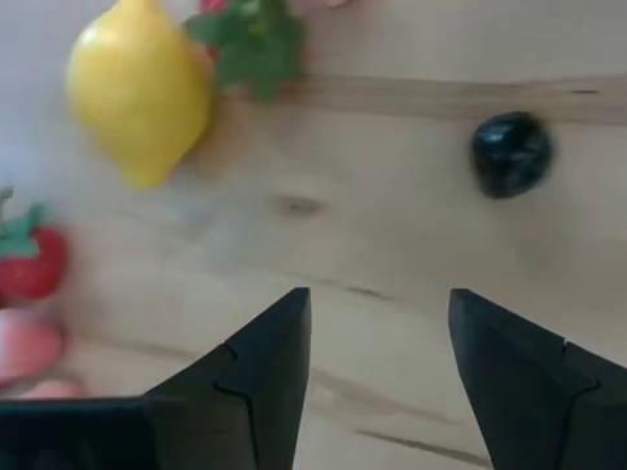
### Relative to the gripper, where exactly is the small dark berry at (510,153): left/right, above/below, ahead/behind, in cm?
3.4 right; 3.5 up; 2.6 forward

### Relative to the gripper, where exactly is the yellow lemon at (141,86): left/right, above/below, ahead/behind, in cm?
8.3 left; 5.3 up; 5.7 forward

